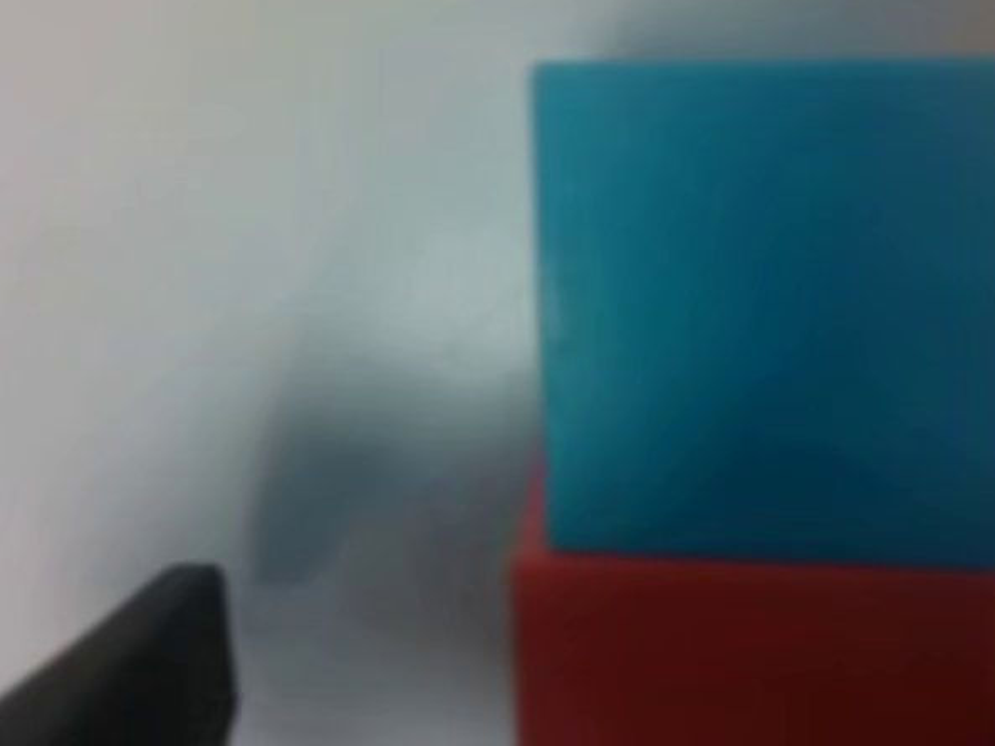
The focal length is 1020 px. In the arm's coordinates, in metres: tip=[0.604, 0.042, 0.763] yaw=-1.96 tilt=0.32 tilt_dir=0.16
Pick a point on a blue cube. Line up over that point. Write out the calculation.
Blue cube: pixel (787, 312)
Going straight down, the gripper lands at: (537, 590)
Offset right in the picture: about 0.023 m
Offset up in the picture: about 0.038 m
Picture right, in the arm's axes = (cos(yaw), sin(yaw)) = (cos(-1.96), sin(-1.96)) = (-0.379, -0.925)
Picture up, in the arm's axes = (-sin(yaw), cos(yaw)) = (0.925, -0.379)
Move = offset right * picture right + offset up * picture up = 0.023 * (-0.379, -0.925) + 0.038 * (0.925, -0.379) = (0.026, -0.036) m
Target = tip + move = (0.604, 0.042) + (0.026, -0.036) = (0.630, 0.006) m
Distance to move = sqrt(0.026^2 + (-0.036)^2) = 0.044 m
Lined up already (within 0.02 m)? 0.044 >= 0.02, so no
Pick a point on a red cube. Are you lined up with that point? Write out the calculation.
Red cube: pixel (762, 654)
Going straight down, the gripper lands at: (537, 590)
Offset right in the picture: about 0.023 m
Offset up in the picture: about 0.010 m, after correcting for the viewing angle (in raw pixels, the point is below the landing spot)
Picture right, in the arm's axes = (cos(yaw), sin(yaw)) = (cos(-1.96), sin(-1.96)) = (-0.379, -0.925)
Picture up, in the arm's axes = (-sin(yaw), cos(yaw)) = (0.925, -0.379)
Move = offset right * picture right + offset up * picture up = 0.023 * (-0.379, -0.925) + 0.010 * (0.925, -0.379) = (0.001, -0.025) m
Target = tip + move = (0.604, 0.042) + (0.001, -0.025) = (0.605, 0.017) m
Distance to move = sqrt(0.001^2 + (-0.025)^2) = 0.025 m
Lined up (within 0.02 m)? 0.025 >= 0.02, so no
